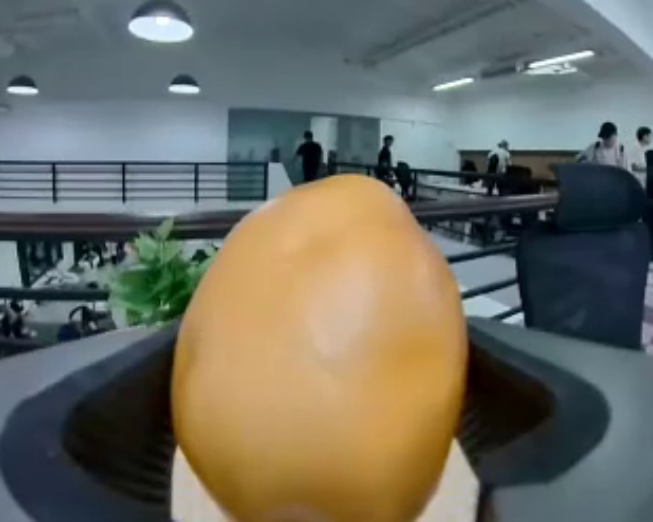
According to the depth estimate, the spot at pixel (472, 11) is three hundred twenty-two centimetres from the camera.
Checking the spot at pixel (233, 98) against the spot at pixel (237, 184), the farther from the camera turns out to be the spot at pixel (237, 184).
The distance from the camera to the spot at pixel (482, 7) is three hundred twelve centimetres.
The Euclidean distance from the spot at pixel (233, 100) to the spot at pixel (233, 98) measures four centimetres.
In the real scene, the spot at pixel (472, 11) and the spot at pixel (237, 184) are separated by five hundred twelve centimetres, point to point.
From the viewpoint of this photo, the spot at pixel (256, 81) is five hundred twenty centimetres away.
